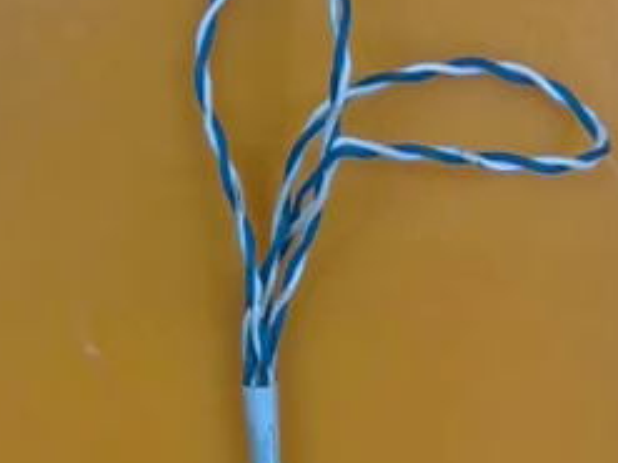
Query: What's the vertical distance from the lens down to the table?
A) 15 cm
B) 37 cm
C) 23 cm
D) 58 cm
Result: A)
